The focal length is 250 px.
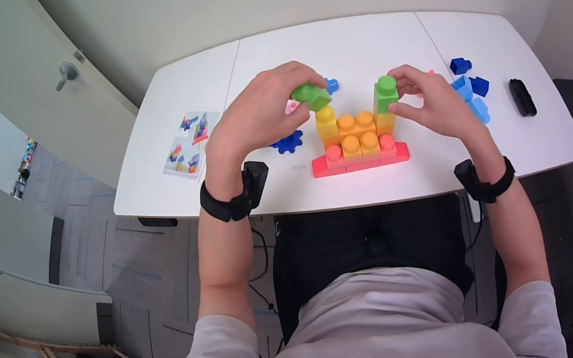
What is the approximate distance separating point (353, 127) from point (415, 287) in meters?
0.301

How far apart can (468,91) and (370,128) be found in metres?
0.281

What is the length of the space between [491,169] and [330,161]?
272mm

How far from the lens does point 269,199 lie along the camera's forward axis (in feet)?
1.662

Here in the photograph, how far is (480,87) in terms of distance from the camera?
42.4 cm

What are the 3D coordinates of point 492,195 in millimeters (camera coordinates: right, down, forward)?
(286, 32, 254)

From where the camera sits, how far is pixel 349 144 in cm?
40.0

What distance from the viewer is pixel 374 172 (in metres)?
0.454

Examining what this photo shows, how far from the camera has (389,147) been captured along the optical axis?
0.403 metres

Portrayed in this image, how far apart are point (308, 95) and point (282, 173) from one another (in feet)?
0.753

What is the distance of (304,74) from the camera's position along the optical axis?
27.9 cm

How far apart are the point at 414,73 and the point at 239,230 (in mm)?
325

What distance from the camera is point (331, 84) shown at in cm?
52.4

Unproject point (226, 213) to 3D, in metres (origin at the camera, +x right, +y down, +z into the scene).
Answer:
(-0.076, 0.044, 0.303)

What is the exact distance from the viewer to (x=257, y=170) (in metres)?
0.345

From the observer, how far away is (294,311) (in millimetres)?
513

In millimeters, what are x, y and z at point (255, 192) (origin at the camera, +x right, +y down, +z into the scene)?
(-46, 21, 362)

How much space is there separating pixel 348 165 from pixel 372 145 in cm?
7.0
